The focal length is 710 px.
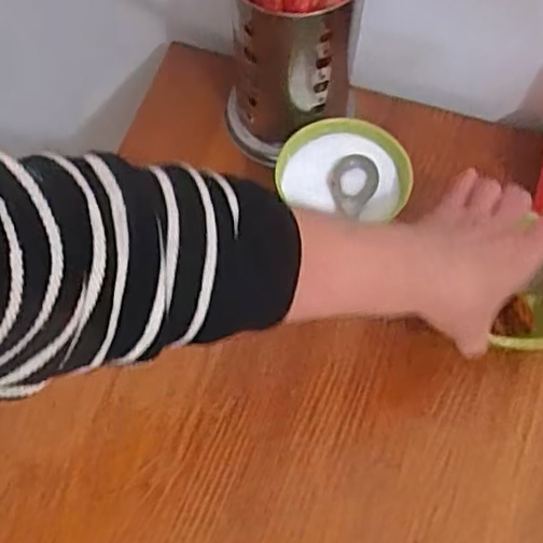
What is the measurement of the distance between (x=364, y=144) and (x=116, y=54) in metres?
0.340

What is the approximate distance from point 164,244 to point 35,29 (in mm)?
542

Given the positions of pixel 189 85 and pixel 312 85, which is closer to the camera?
pixel 312 85

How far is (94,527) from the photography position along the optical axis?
50.2 centimetres

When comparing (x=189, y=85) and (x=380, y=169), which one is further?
(x=189, y=85)

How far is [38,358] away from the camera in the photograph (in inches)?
11.43

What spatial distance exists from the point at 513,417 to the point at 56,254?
40.9 cm

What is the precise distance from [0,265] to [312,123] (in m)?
0.408

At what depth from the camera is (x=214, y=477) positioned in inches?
20.75

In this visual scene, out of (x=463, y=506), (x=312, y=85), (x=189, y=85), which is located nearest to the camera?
(x=463, y=506)

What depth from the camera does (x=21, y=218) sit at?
0.859 feet

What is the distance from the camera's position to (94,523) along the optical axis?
1.651 feet

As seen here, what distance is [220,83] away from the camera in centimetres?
70.3

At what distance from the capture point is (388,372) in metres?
0.566

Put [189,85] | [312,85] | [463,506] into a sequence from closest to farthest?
1. [463,506]
2. [312,85]
3. [189,85]

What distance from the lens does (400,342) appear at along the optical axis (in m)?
0.573

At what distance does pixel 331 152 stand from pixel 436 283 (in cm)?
21.9

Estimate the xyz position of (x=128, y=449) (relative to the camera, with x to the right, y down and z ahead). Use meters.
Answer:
(-0.111, 0.139, 0.530)

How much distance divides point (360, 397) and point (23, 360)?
1.080 ft

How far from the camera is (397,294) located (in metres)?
0.415

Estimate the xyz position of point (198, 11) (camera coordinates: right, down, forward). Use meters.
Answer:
(-0.075, -0.255, 0.730)

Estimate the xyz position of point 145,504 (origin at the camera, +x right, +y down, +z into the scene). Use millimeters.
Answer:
(-95, 177, 513)
